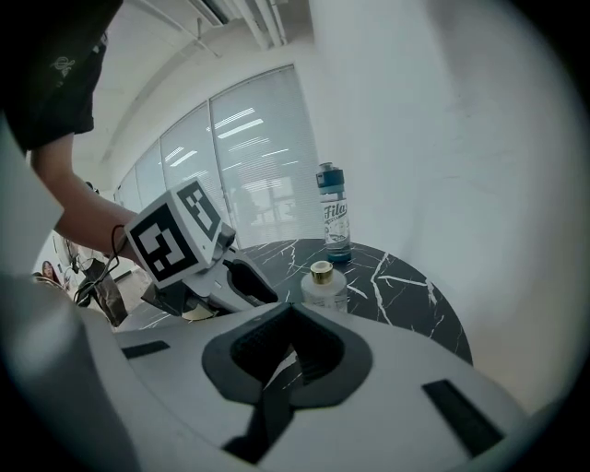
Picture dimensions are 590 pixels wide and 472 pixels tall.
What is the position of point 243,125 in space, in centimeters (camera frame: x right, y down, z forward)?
(-53.1, -114.7, 120.1)

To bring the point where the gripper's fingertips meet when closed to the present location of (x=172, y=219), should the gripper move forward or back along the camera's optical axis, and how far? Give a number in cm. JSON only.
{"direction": "back", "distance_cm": 2.2}

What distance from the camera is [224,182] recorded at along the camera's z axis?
1.428m

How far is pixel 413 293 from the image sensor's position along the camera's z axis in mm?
199

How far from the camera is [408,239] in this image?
401mm

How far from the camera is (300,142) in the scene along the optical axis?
1175mm

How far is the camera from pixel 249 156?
1.296 m

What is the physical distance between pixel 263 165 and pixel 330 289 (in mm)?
1420

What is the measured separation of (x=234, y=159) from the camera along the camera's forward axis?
1.331 m

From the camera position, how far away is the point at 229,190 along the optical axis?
4.748 ft

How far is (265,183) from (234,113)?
35.23 inches

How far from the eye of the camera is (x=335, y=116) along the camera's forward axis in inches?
39.22

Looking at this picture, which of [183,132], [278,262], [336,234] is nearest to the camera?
[336,234]

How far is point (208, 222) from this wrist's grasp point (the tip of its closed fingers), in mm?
103

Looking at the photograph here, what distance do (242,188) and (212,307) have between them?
1.487m

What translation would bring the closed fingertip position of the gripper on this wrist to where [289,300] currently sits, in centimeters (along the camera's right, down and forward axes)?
(-0.4, 8.1, 16.3)

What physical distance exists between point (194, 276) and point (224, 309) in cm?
4.7

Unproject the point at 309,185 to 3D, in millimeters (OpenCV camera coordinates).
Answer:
(144, -471, 1291)

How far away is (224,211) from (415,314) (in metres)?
1.754

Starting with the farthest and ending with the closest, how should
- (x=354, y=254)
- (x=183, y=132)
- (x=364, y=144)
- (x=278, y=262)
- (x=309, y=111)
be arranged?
(x=183, y=132) > (x=309, y=111) > (x=364, y=144) > (x=278, y=262) > (x=354, y=254)

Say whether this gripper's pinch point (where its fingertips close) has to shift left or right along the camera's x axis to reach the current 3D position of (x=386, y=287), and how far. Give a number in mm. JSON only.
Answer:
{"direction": "right", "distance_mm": 191}

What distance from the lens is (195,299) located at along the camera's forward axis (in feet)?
0.442

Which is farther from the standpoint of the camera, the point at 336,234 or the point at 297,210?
the point at 297,210

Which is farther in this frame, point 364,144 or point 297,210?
point 297,210

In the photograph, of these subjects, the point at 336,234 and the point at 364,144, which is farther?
the point at 364,144

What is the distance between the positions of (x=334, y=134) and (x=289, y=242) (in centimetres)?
110.4

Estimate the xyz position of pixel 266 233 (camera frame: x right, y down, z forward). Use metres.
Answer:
(-0.305, -0.011, 1.530)
